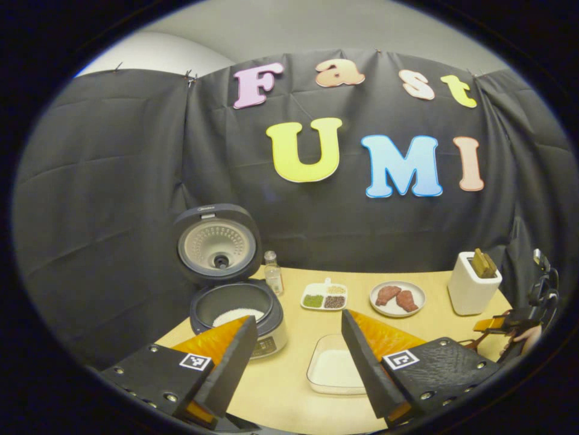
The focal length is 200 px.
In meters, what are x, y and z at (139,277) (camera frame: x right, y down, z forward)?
(-0.770, 0.330, 0.711)

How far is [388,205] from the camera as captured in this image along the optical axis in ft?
2.633

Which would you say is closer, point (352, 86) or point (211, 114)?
point (352, 86)

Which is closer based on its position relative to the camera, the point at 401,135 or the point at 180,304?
the point at 401,135

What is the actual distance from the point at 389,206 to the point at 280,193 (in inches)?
20.64

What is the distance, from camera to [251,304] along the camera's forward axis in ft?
1.808

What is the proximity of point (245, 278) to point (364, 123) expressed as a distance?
87.8 cm

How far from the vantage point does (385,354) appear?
0.066m

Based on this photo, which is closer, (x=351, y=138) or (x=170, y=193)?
(x=351, y=138)

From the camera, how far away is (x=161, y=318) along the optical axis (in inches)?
29.74

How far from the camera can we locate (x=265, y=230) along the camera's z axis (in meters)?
0.990

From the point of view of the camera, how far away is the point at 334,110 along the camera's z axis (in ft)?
2.521

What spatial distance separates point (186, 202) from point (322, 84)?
1.033 m

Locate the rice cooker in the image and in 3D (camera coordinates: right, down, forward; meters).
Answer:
[237, 302], at (-0.168, 0.306, 0.547)

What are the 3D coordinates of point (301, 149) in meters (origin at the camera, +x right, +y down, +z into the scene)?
(0.052, -0.363, 0.855)

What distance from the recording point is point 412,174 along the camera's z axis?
0.735 m

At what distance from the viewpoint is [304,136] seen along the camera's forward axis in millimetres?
838

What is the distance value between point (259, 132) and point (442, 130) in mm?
926
